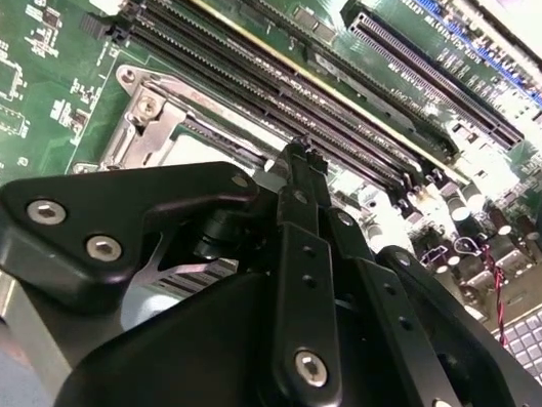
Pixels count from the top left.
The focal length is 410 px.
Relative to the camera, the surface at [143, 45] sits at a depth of 14.6 cm.
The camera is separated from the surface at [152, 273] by 9.8 cm.
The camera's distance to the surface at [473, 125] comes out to 16.3 cm.
